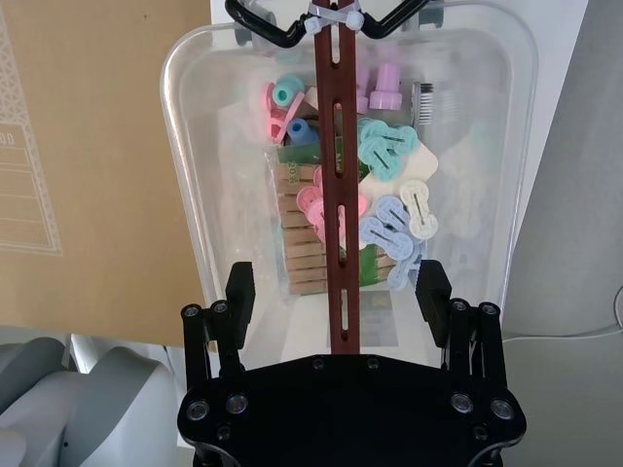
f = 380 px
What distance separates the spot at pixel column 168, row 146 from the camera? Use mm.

412

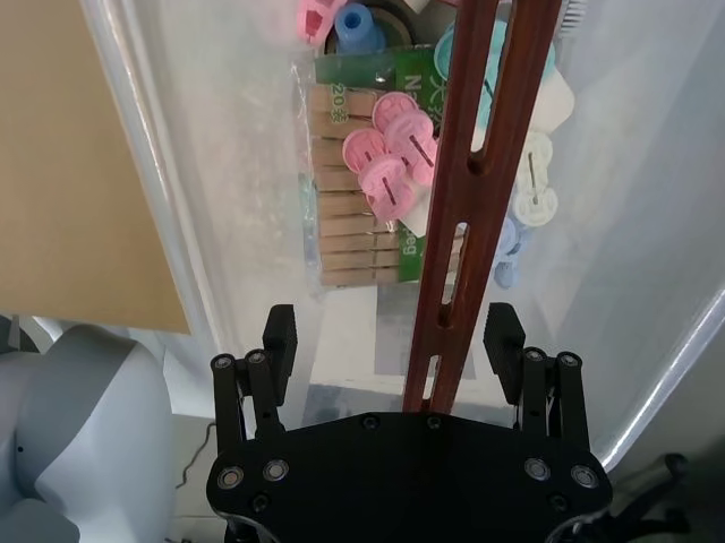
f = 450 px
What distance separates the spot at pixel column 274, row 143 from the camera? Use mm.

283

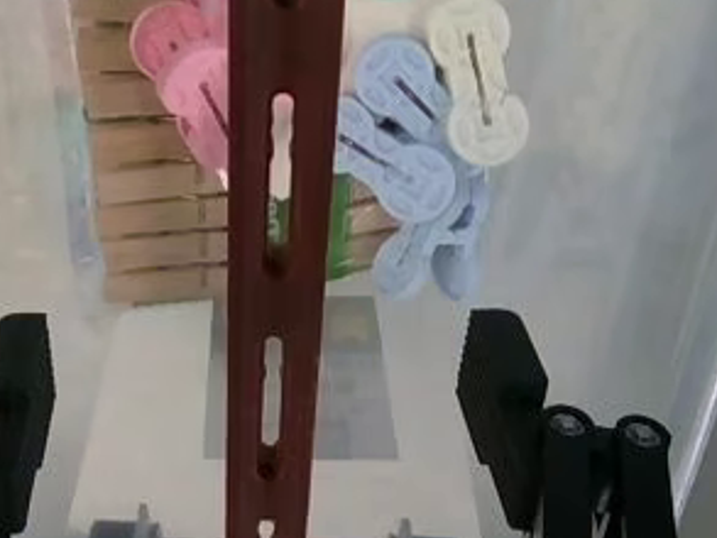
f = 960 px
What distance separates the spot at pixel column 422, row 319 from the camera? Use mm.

363

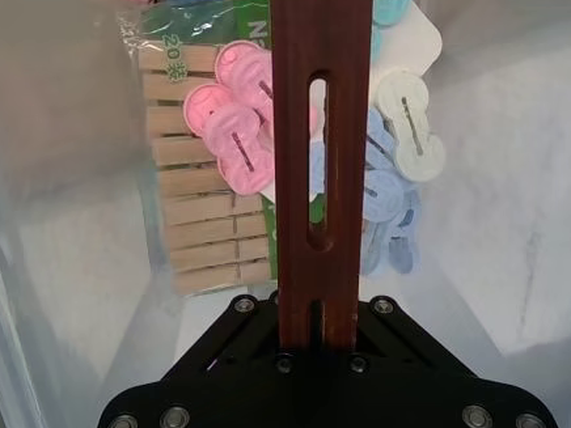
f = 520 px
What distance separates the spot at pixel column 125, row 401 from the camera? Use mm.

116

